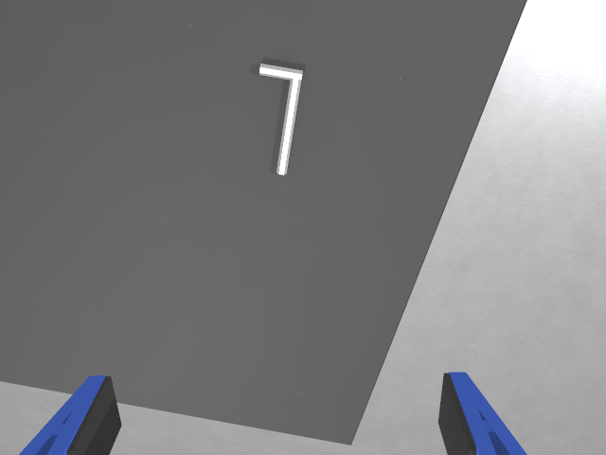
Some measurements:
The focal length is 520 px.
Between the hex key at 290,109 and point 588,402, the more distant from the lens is point 588,402.
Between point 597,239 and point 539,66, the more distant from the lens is point 597,239.
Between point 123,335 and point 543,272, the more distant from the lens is point 543,272.
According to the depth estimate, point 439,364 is 129 cm from the camera.
